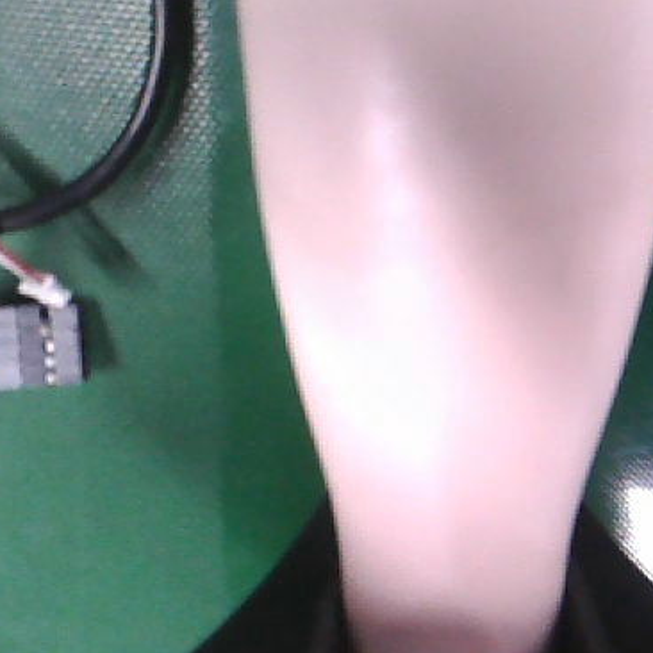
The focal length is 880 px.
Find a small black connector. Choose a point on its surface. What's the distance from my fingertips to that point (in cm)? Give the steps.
Where the fingertips would meet: pixel (445, 546), depth: about 12.0 cm
Small black connector: pixel (34, 350), depth: about 14.4 cm
Ahead = object depth - fingertip depth = 14.4 - 12.0 = 2.4 cm
Right of the fingertips: about -6.7 cm
Down from the fingertips: about -2.6 cm
Straight-line distance = sqrt(ahead^2 + right^2 + down^2) = sqrt(2.4^2 + (-6.7)^2 + (-2.6)^2) = 7.6 cm
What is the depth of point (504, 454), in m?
0.088
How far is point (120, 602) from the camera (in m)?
0.182
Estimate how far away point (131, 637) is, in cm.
18.6
